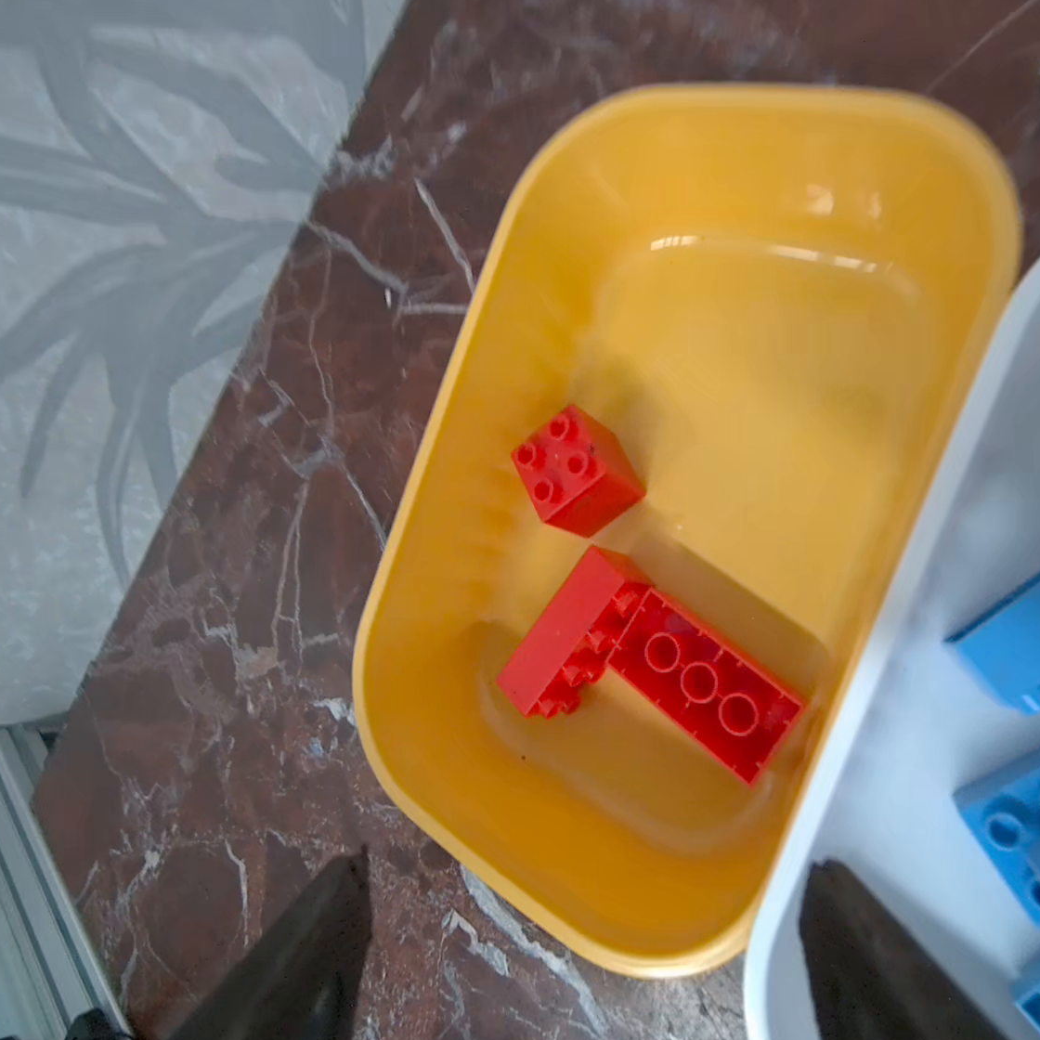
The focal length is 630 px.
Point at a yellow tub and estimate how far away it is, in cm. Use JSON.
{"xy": [750, 271], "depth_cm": 24.8}
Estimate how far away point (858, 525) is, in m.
0.220
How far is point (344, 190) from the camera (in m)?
0.376
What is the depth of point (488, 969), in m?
0.266
